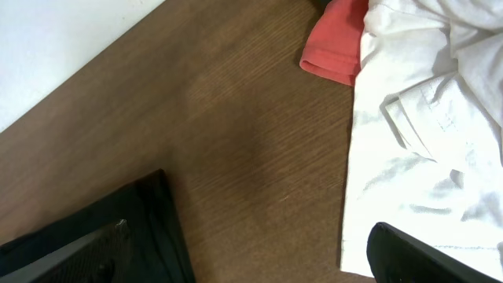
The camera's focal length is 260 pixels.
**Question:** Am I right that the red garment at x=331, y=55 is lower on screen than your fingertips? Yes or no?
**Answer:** no

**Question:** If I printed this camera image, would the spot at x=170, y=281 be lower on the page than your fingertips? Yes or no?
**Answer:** yes

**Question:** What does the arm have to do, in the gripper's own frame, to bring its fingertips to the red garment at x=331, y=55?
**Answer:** right: 0.065 m; up: 0.049 m; forward: 0.142 m

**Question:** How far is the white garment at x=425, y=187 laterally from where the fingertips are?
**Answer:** right: 0.118 m

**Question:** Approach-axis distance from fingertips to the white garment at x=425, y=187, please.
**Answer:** 0.071 m

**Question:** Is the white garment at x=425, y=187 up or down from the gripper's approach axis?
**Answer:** down

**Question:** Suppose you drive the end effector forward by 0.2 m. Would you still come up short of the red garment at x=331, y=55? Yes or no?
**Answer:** no

